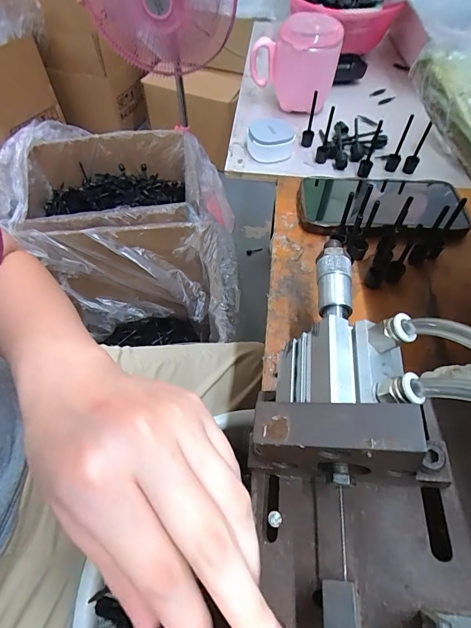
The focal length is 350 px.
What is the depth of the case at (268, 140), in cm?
43.3
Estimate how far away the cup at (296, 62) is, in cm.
46.2
